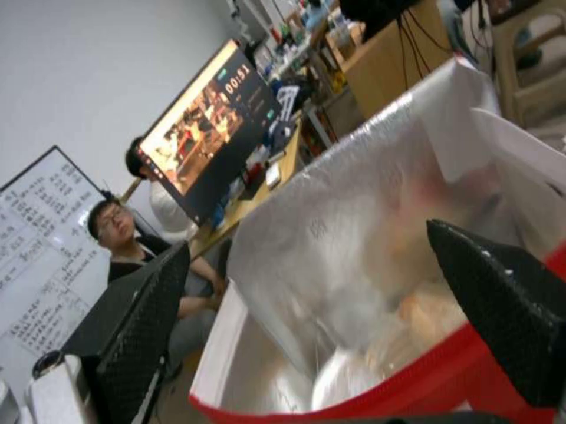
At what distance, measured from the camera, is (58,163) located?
2.15 m

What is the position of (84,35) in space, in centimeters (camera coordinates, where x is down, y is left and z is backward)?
(-128.7, 188.6, -270.9)

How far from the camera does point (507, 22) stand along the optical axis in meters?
1.32

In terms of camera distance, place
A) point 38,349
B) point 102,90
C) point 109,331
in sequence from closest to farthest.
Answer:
point 109,331, point 38,349, point 102,90

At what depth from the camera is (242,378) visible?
338 mm

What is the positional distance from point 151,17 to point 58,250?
249.9cm

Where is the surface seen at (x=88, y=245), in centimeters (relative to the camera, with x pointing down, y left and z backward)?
(17.6, 144.9, -212.5)

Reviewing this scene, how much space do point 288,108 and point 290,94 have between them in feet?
0.37

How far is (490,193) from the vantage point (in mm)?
316

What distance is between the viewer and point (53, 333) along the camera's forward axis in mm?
1789

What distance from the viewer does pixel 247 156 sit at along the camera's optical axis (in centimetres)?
140.4

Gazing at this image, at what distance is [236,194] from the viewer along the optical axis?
157.6cm

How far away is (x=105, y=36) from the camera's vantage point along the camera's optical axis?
9.457ft

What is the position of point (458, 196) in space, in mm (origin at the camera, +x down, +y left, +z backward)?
(-16, -202, -325)

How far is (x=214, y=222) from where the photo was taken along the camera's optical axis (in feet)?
4.82

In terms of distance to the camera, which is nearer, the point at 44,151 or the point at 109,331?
the point at 109,331

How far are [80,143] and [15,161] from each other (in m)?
0.45

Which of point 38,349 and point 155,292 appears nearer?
point 155,292

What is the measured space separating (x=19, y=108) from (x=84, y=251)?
939mm

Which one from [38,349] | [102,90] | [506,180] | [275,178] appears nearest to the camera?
[506,180]

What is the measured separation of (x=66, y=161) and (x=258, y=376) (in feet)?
8.24

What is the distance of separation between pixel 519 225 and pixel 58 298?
2368mm
